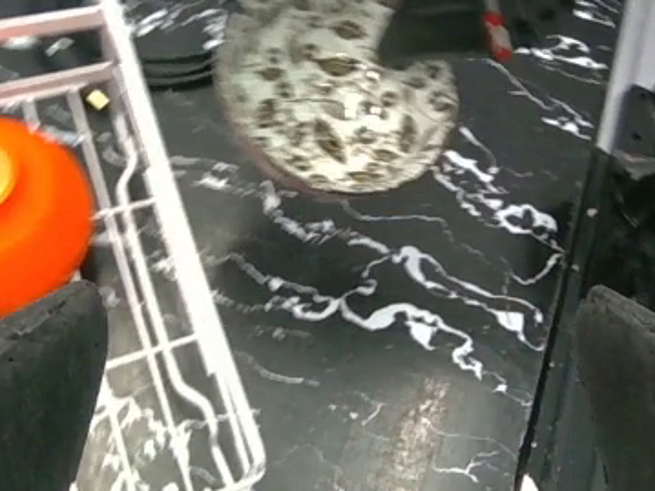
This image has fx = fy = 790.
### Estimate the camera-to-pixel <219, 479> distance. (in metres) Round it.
0.45 metres.

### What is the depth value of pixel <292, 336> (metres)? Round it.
0.49 metres.

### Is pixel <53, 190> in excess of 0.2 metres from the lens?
Yes.

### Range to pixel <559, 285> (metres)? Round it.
0.54 metres.

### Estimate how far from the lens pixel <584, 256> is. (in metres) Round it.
0.55 metres.

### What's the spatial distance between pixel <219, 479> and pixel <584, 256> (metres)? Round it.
0.29 metres.

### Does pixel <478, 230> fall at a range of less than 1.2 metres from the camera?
Yes.

